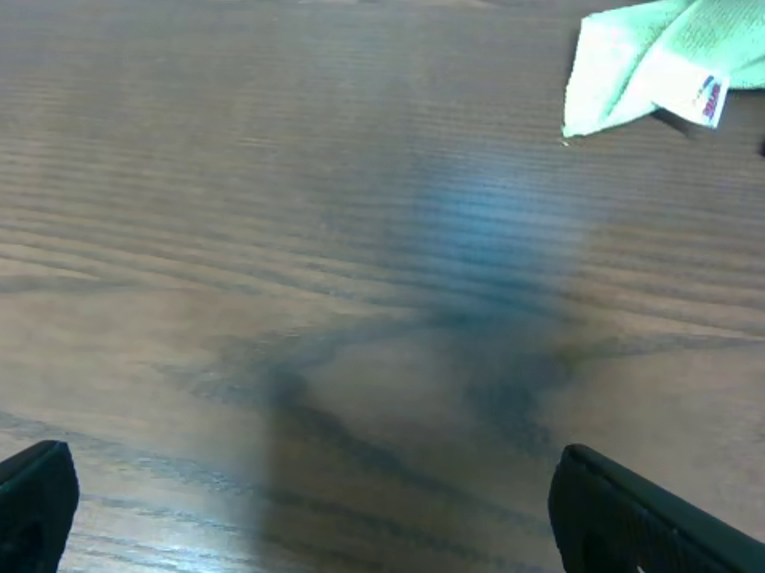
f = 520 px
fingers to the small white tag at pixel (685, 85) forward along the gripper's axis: 185 mm
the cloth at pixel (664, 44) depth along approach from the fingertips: 208 mm
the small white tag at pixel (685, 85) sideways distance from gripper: 176 mm right
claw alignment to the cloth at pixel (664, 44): 175 mm right and 68 mm up
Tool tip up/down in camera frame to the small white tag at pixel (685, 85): up
